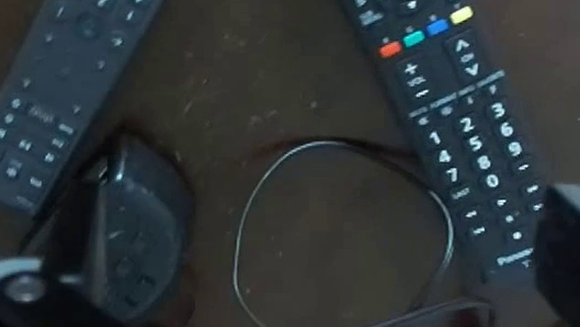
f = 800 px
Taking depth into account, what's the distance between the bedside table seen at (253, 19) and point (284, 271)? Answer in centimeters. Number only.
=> 13.9
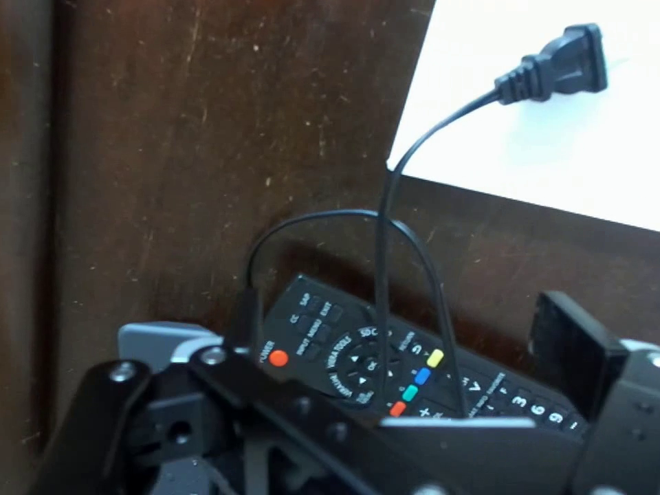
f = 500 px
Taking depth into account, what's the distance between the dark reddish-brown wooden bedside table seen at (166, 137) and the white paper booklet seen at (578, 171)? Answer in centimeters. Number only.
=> 18.0
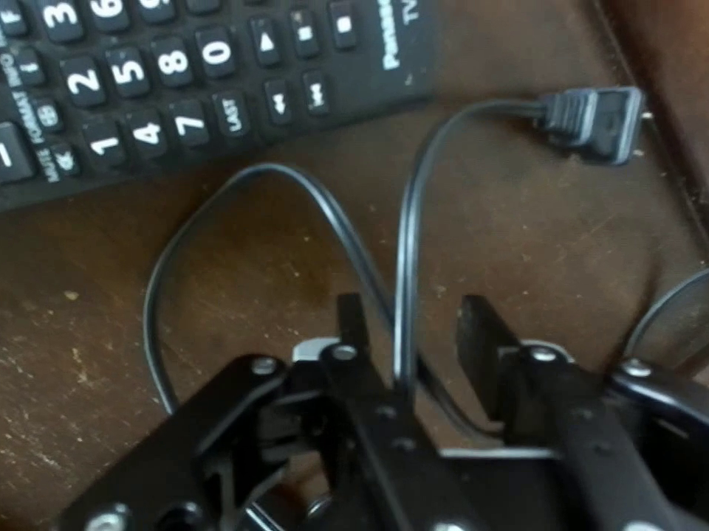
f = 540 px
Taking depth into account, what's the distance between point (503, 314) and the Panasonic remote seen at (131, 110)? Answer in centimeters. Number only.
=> 15.0
